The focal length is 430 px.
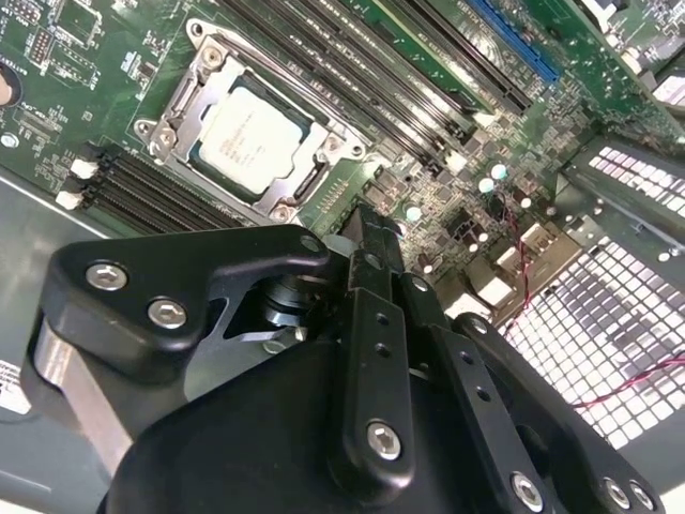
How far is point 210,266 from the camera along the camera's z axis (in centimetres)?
8.5

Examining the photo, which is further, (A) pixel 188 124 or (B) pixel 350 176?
(B) pixel 350 176

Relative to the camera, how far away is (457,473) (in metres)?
0.070

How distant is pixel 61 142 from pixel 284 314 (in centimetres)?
18.4

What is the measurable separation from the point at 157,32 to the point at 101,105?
47mm

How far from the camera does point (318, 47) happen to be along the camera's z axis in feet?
0.647

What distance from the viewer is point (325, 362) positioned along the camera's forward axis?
0.268 ft

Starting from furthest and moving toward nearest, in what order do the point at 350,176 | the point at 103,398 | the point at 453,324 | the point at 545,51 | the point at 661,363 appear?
1. the point at 350,176
2. the point at 545,51
3. the point at 661,363
4. the point at 453,324
5. the point at 103,398

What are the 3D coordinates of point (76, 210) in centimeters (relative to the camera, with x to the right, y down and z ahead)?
(-14.6, -2.5, 23.3)

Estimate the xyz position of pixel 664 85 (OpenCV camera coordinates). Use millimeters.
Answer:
(153, -80, 199)

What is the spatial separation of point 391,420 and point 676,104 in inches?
8.21

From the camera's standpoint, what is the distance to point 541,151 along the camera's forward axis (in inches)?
8.85

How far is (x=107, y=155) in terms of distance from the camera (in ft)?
0.682

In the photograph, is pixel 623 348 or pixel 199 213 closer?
pixel 623 348

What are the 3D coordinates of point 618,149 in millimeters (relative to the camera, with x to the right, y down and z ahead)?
(134, -51, 203)

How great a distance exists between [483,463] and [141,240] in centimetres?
7.2

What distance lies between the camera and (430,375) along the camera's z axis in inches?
3.64

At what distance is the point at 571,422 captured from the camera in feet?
0.298

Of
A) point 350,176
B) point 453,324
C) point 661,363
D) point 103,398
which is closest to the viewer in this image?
point 103,398

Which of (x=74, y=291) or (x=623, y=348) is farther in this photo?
(x=623, y=348)

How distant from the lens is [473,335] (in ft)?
0.363

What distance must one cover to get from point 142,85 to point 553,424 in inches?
8.57

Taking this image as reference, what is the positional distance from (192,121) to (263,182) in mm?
45
